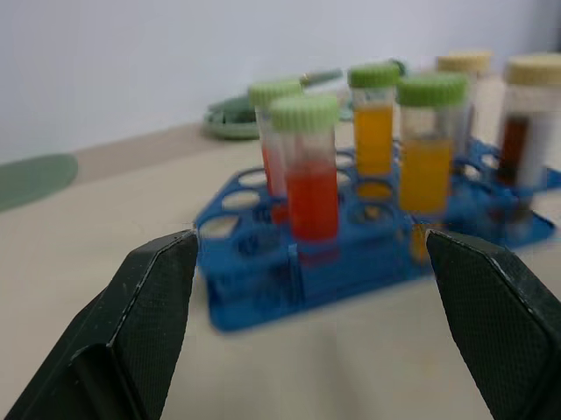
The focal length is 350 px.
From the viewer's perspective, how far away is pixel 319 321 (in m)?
0.19

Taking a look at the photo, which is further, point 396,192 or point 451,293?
point 396,192

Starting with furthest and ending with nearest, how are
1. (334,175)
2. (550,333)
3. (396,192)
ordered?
(396,192), (334,175), (550,333)

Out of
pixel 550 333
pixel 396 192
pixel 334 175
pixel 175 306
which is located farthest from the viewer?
pixel 396 192

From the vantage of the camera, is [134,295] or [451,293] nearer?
[134,295]

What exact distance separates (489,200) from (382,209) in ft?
0.21

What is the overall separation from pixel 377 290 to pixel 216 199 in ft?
0.42

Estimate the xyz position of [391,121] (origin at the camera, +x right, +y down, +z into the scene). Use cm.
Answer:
(7.6, -6.3, 23.4)

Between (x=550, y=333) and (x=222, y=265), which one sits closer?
(x=550, y=333)

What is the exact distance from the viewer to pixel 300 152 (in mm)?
167

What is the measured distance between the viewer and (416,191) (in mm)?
195

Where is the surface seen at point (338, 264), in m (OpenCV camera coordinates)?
(0.033, 0.029, 0.192)

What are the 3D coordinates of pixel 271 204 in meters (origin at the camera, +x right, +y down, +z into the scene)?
(-0.006, -0.006, 0.233)

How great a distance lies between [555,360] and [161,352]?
72 mm

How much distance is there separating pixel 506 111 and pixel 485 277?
0.559 feet

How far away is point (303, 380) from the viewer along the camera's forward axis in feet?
0.52

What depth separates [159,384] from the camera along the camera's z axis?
0.07m

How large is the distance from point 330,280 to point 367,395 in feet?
0.21

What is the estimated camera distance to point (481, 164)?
24.4 centimetres

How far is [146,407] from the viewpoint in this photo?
0.07m

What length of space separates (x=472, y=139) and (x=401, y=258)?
138 millimetres

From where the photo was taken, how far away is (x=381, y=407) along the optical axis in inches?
5.46

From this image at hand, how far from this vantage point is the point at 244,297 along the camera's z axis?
20.3 centimetres
